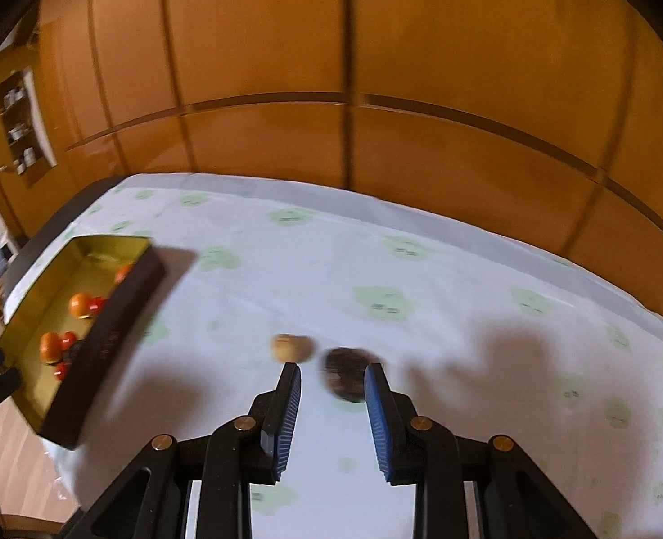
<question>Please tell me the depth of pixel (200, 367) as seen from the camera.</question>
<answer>About 0.228 metres.</answer>
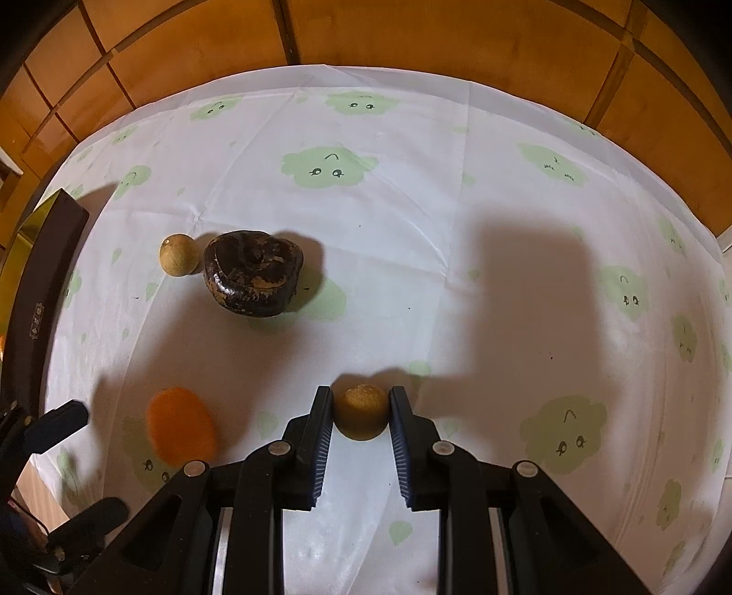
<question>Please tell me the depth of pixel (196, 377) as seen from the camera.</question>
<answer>About 0.131 metres.</answer>
